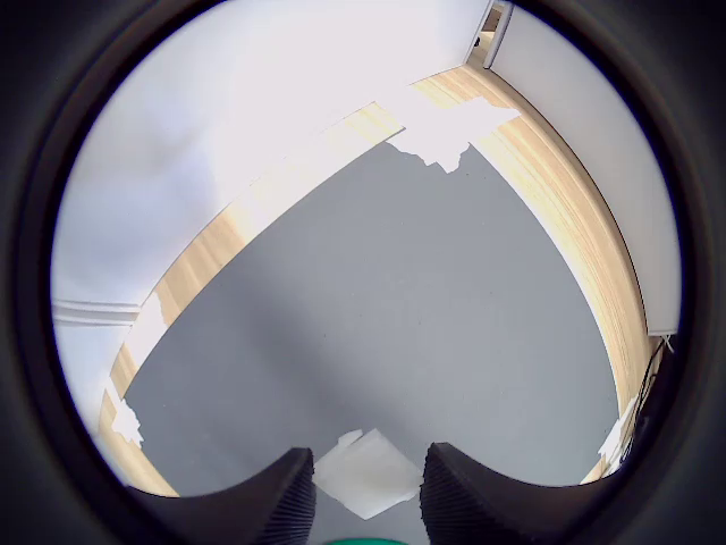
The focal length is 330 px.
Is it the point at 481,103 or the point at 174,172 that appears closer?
the point at 174,172

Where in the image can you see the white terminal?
[365, 471]

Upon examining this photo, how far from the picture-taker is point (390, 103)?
0.190 m

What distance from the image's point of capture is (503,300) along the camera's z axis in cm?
17.5

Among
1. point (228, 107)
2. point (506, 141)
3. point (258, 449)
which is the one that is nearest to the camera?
point (228, 107)

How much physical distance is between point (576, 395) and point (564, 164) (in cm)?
18.5

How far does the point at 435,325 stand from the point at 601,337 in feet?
0.496

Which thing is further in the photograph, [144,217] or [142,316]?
[142,316]

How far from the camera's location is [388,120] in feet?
0.618

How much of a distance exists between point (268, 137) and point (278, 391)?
144 mm

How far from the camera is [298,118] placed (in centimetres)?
15.8

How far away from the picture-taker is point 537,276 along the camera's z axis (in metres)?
0.177

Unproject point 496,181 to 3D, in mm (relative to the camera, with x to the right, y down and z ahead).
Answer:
(85, -66, 184)

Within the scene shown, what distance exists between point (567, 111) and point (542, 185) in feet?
0.283

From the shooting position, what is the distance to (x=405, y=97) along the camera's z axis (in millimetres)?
192

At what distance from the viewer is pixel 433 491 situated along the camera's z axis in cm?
6.5

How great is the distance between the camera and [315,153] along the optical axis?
18.5cm

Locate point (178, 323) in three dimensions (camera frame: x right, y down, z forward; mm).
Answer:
(-124, 27, 173)
